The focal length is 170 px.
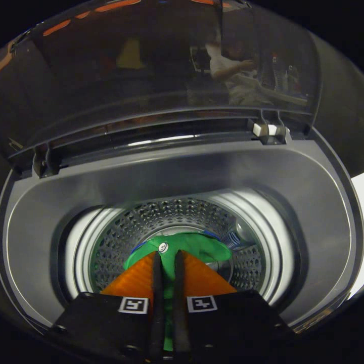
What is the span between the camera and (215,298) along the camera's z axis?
2.48 inches

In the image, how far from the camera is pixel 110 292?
2.72 inches

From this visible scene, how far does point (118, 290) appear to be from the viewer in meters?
0.072

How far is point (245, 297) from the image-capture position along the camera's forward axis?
2.43 inches

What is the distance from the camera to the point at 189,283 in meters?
0.085
